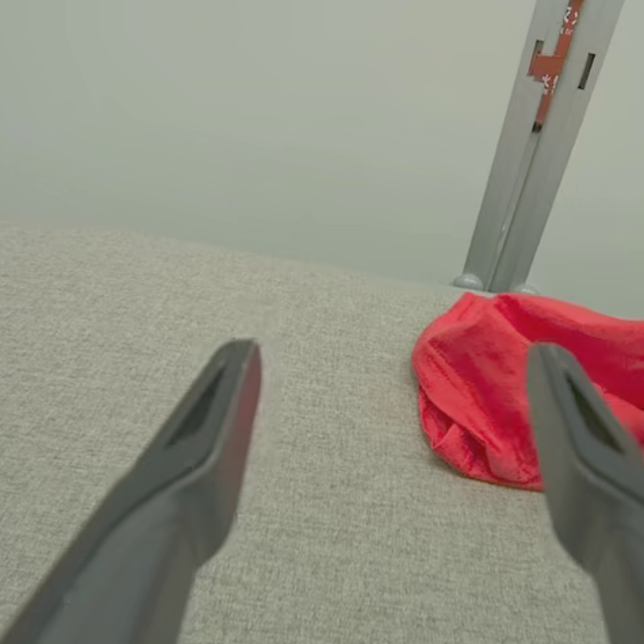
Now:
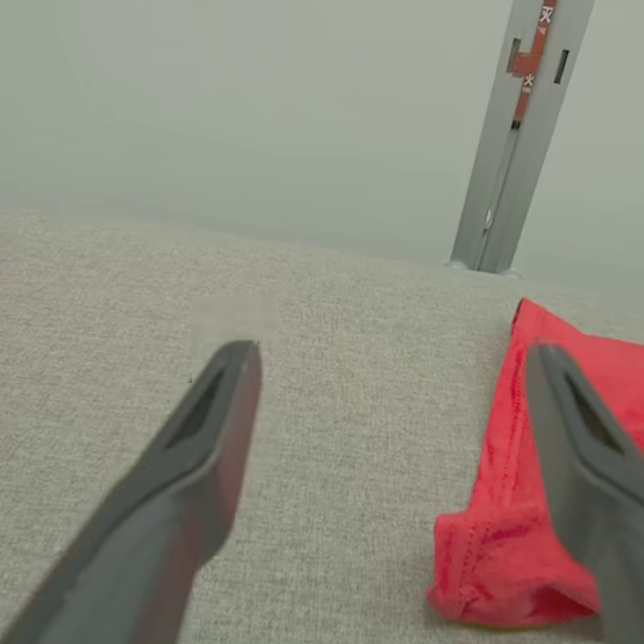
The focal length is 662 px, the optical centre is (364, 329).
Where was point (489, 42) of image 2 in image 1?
[508, 42]
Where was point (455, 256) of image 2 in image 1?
[467, 269]
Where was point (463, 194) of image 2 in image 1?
[478, 203]
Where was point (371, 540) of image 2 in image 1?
[369, 643]
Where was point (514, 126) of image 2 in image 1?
[535, 130]
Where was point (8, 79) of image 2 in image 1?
[1, 75]
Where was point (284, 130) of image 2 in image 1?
[290, 133]
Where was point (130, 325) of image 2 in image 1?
[105, 361]
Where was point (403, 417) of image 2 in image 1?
[411, 479]
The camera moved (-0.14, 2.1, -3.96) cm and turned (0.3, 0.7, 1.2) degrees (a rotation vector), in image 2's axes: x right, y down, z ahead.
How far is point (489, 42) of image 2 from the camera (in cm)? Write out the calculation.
In image 1: (508, 42)
Lens distortion: small
With the camera's turn undone = (508, 42) rotated by (-0.3, -0.7, -1.2) degrees = (493, 44)
Parallax in x = 493 - 489 = 4 px, too small to triangulate
Depth ≈ 69.2 cm
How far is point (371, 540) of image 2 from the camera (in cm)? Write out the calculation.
In image 1: (369, 643)
Lens distortion: small
With the camera's turn undone = (369, 643) rotated by (-0.3, -0.7, -1.2) degrees = (368, 647)
Parallax in y = 647 - 540 = 107 px
Pixels from centre = 647 - 329 = 318 px
Depth = (focal length × move down - pixels from centre × move ahead) / parallax = (662 × 2.1 - 318 × (-3.96)) / 107 = (1390.2 - (-1259.28)) / 107 = 2649.48 / 107 = 24.8 cm
